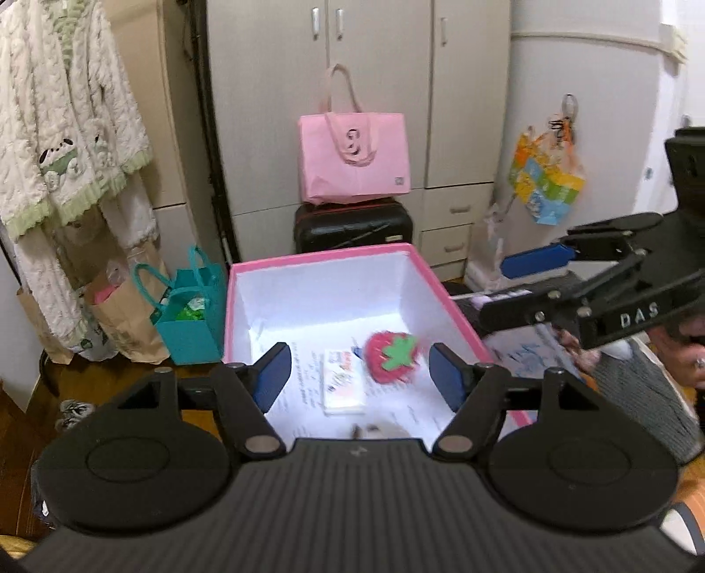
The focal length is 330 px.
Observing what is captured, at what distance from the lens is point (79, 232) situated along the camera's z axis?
89.6 centimetres

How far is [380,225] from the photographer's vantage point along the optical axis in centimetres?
96.0

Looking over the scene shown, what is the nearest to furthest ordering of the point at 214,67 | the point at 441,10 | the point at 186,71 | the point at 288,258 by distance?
the point at 288,258, the point at 214,67, the point at 441,10, the point at 186,71

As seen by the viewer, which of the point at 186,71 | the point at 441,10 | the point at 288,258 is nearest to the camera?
the point at 288,258

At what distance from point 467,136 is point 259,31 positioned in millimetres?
815

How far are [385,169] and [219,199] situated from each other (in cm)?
58.5

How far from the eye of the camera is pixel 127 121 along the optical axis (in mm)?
708

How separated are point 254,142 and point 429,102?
59.6cm

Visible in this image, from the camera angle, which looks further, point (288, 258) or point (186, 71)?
point (186, 71)

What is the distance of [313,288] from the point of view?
1.252ft

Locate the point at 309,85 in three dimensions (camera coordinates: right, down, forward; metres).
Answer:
(-0.137, -0.555, 0.864)

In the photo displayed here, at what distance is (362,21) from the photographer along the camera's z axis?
78.3cm

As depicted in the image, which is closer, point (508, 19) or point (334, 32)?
point (334, 32)

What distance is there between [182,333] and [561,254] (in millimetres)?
939

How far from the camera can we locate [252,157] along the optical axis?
938 millimetres

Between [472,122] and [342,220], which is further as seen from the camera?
[472,122]

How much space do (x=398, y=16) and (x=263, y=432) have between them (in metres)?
1.120

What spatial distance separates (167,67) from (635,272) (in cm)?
119.4

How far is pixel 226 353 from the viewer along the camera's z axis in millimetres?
242

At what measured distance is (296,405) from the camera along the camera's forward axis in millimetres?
323

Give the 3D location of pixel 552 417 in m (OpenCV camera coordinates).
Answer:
(0.047, 0.035, 0.063)

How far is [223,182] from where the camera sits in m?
0.983

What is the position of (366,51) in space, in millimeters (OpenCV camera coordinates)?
(31, -676, 845)
